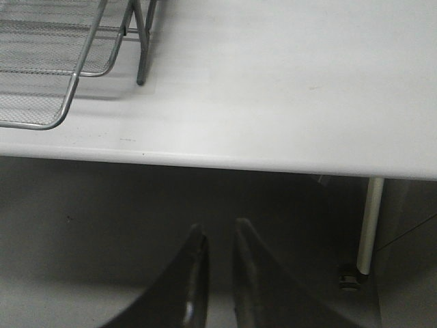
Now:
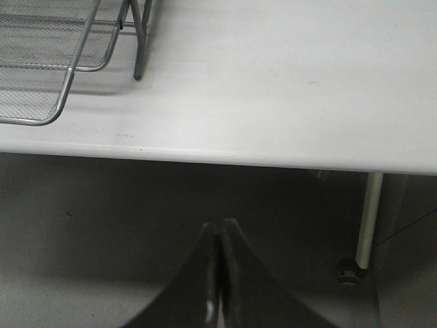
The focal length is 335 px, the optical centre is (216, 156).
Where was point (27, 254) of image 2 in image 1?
[28, 259]
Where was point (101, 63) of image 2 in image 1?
[105, 69]
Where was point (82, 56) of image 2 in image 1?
[87, 61]
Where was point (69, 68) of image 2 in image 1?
[74, 74]
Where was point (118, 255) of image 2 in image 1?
[118, 260]
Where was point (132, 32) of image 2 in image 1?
[135, 38]
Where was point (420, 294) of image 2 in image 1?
[421, 299]
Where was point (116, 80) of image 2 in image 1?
[119, 86]
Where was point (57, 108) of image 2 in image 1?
[61, 113]
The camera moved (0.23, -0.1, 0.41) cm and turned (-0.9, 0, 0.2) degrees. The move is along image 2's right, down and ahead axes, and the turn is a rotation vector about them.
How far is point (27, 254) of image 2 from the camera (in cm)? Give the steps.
In image 1: (28, 259)
Lens distortion: small
Corrected for the turn = (28, 259) rotated by (0.9, 0, -0.2) degrees = (29, 254)
Parallax in x = 29 - 27 = 2 px, too small to triangulate
Depth by eye ≈ 111.8 cm
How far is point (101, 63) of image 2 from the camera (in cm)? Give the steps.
In image 1: (105, 69)
Lens distortion: small
Corrected for the turn = (105, 69) rotated by (0.9, 0, -0.2) degrees = (104, 64)
Parallax in x = 104 - 101 = 3 px, too small to triangulate
Depth by eye ≈ 42.2 cm
